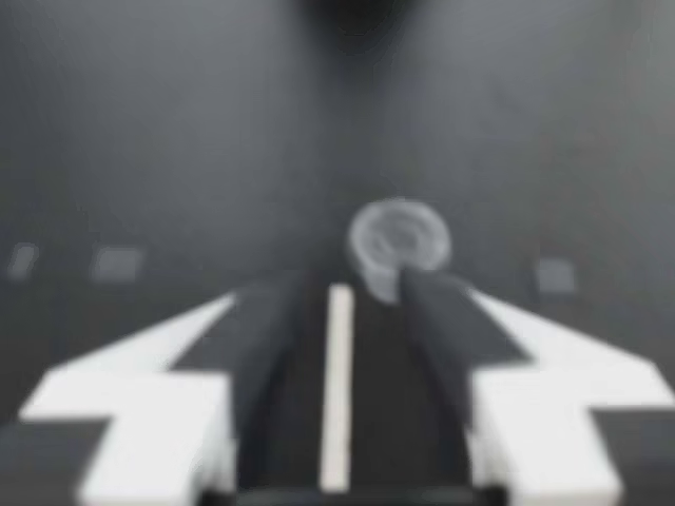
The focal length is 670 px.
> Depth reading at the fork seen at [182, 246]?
This image doesn't seem to have a fork in it.
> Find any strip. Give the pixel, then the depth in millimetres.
[339, 380], 295 mm
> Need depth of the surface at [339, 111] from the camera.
397 mm
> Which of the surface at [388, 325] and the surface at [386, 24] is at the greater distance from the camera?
the surface at [386, 24]
